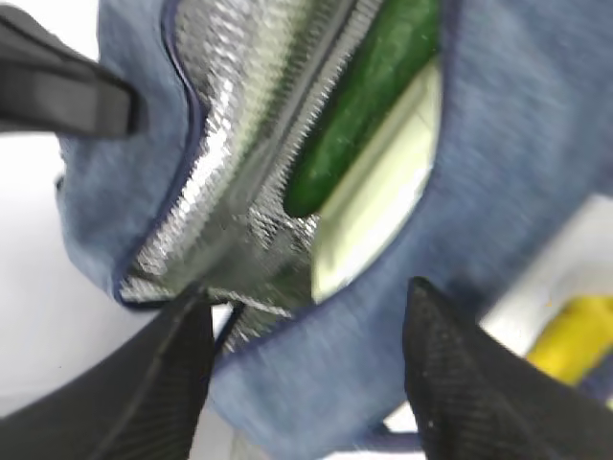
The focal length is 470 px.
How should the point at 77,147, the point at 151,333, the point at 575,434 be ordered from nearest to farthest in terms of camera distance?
the point at 575,434, the point at 151,333, the point at 77,147

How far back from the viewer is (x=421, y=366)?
0.10 metres

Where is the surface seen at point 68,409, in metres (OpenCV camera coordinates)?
(-0.034, 0.028, 0.067)

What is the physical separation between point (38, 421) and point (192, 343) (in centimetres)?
3.7

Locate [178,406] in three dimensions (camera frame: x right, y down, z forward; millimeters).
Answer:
(-25, 38, 92)

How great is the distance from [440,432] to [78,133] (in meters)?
0.19

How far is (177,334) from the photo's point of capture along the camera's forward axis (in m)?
0.09

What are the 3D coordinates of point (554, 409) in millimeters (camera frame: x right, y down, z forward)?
(34, 28, 66)

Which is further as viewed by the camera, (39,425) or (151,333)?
(151,333)

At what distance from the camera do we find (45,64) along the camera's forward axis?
19.7 centimetres

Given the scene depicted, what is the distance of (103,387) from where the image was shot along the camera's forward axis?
0.07m

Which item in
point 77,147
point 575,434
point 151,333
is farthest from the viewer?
point 77,147

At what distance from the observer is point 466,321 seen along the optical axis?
3.71 inches

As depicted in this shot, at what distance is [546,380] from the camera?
76mm

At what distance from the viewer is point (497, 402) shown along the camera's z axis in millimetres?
69

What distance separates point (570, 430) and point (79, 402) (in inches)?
2.66

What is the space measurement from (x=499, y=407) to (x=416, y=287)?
1.82 inches

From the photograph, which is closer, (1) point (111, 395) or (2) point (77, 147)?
(1) point (111, 395)

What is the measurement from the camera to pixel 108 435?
6.0cm

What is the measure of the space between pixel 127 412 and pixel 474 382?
0.05 metres

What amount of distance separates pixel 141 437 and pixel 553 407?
6.0 cm

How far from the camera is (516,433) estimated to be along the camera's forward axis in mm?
61

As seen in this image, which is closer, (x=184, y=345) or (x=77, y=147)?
(x=184, y=345)
